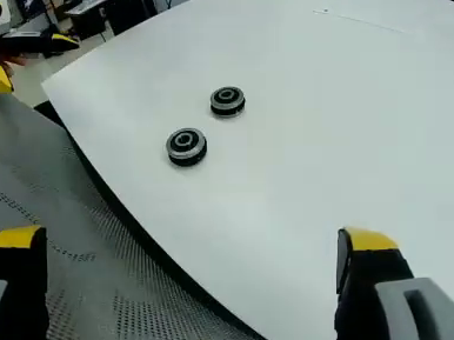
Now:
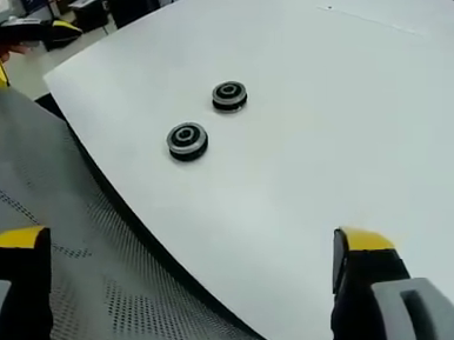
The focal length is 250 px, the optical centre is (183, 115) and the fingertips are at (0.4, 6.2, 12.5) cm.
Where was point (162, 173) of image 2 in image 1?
[162, 178]
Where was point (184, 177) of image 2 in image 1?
[183, 182]
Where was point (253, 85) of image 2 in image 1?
[251, 89]
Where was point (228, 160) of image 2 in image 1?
[228, 165]
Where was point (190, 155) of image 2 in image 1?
[189, 160]
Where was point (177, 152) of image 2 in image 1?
[176, 157]
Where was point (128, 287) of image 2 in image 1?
[129, 290]
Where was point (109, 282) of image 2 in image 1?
[110, 286]
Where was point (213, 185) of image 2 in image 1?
[212, 190]
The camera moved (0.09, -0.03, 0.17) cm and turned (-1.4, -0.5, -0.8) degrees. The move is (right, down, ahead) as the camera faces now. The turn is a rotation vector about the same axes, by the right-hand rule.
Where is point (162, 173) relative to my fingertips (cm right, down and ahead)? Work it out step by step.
Same point in image 1: (162, 178)
Lens distortion: small
Corrected for the turn = (162, 178) rotated by (1.4, 0.5, 0.8) degrees = (163, 171)
Shift in y = 171 - 173 = -2 px, too small to triangulate
Depth by eye ≈ 25.6 cm
Right of the camera ≈ -2.1 cm
Down from the camera ≈ 6.1 cm
From the fingertips = (right, down, depth) - fingertips = (-2.1, 6.1, 25.6) - (0.4, 6.2, 12.5) = (-2.5, -0.1, 13.1) cm
Between the fingers? no
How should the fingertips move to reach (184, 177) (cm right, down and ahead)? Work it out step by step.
Same point in image 1: (183, 182)
Lens distortion: small
Corrected for the turn = (183, 182) rotated by (1.4, 0.5, 0.8) degrees = (184, 176)
Shift in y = 176 - 177 = -1 px, too small to triangulate
Depth by eye ≈ 24.5 cm
Right of the camera = (x - centre x) · depth / focal length = (184 - 183) · 24.5 / 250 = 0.1 cm
Down from the camera = (y - centre y) · depth / focal length = (177 - 115) · 24.5 / 250 = 6.1 cm
From the fingertips = (right, down, depth) - fingertips = (0.1, 6.1, 24.5) - (0.4, 6.2, 12.5) = (-0.3, -0.1, 12.0) cm
Between the fingers? no
